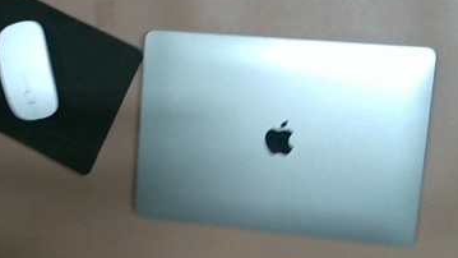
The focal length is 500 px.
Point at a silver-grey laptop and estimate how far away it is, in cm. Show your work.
Location: (273, 134)
Endpoints: (139, 127), (425, 146)
Size in the image = sqrt((425 - 139)^2 + (146 - 127)^2) = 287 px
Real size: about 30.4 cm
Distance from the camera = focal length * real size / size in the image = 500 * 30.4 / 287 = 53.0 cm
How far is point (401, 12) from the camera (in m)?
0.509
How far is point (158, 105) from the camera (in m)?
0.550
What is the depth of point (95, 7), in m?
0.557
